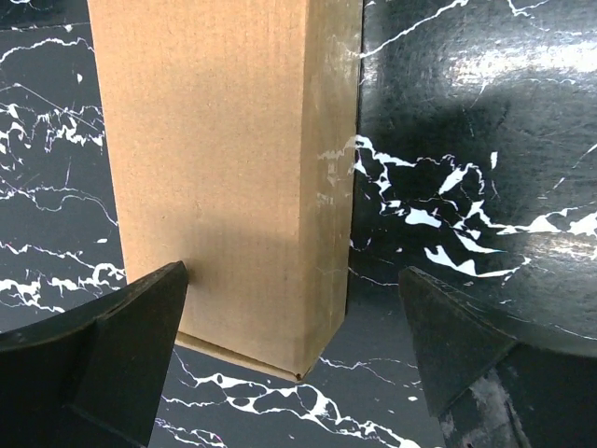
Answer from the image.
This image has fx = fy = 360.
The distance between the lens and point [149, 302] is 0.11 metres.
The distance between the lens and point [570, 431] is 0.06 metres.
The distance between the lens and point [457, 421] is 0.10 metres.
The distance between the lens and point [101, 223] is 0.24 metres.
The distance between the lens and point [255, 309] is 0.14 metres.
